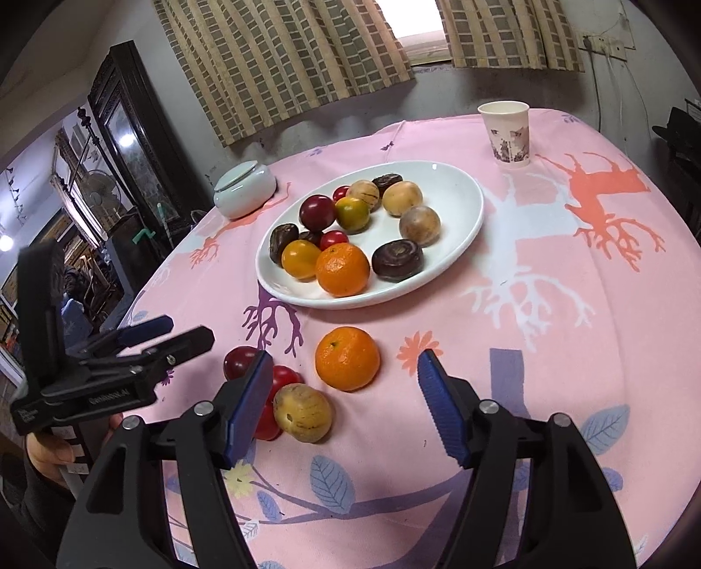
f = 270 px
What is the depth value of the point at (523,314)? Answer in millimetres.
162 millimetres.

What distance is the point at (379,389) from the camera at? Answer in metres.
0.172 metres.

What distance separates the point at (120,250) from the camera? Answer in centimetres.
I'd estimate 137.7 centimetres.

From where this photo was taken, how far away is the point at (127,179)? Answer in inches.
About 48.6 inches.

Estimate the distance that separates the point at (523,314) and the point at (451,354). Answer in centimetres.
Estimated: 6.2 centimetres.

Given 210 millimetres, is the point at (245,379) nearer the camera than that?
yes

